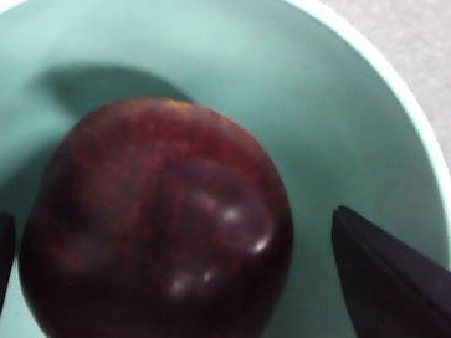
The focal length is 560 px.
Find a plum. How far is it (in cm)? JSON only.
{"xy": [157, 247], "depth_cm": 10.0}
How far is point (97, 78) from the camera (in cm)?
14.6
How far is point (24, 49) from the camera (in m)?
0.120
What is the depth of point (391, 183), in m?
0.123
